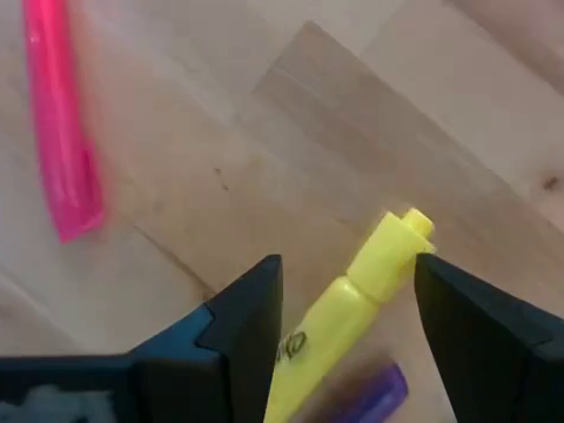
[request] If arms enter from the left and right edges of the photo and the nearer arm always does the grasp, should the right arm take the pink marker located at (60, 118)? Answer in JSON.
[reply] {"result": "no"}
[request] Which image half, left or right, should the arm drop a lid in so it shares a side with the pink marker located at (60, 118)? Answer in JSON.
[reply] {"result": "left"}
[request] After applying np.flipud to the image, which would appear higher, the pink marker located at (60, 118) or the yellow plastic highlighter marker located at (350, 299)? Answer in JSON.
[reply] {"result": "the yellow plastic highlighter marker"}
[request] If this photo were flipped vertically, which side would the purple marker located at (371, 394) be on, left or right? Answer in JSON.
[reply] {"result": "right"}
